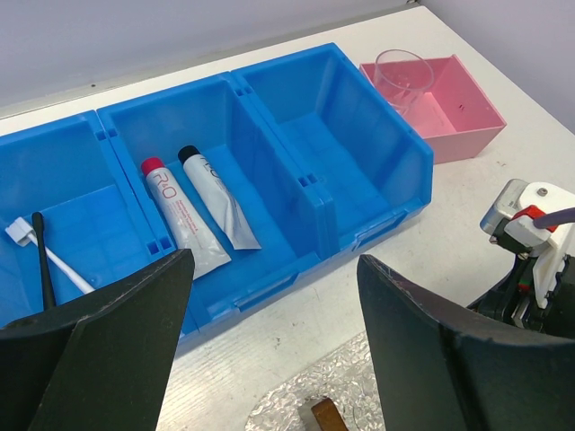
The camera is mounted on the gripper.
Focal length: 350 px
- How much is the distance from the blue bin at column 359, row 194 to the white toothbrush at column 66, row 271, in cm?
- 36.2 cm
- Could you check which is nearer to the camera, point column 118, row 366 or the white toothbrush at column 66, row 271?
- point column 118, row 366
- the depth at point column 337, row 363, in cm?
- 37.6 cm
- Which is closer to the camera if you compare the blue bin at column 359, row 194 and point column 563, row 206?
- point column 563, row 206
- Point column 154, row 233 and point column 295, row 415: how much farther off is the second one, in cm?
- 4.9 cm
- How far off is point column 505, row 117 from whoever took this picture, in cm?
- 60.7 cm
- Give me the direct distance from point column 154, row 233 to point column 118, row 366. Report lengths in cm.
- 22.4 cm
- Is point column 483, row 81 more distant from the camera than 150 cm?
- no
